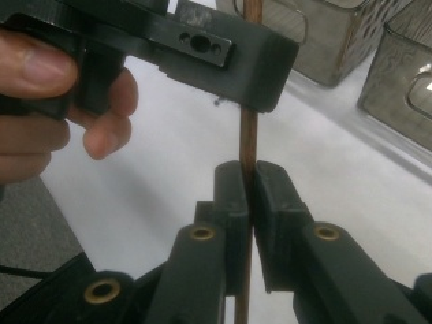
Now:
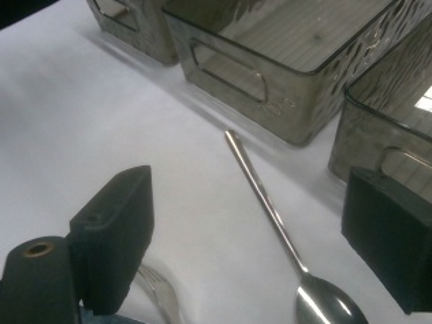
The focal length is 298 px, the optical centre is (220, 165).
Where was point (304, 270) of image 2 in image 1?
out of view
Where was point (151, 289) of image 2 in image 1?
out of view
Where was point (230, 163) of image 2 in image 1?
out of view
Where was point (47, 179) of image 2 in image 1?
hidden
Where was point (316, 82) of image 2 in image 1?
moved
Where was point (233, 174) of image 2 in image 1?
out of view
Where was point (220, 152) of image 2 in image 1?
out of view
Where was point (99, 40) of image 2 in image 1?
hidden
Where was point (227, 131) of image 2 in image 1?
out of view
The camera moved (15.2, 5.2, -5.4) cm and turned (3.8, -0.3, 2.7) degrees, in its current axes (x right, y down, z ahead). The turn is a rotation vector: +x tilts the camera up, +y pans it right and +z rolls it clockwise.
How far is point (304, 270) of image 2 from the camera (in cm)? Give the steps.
In image 1: out of view, so can't triangulate
Estimated depth ≈ 19.0 cm
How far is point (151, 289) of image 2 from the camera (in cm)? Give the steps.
In image 1: out of view, so can't triangulate
Estimated depth ≈ 19.6 cm
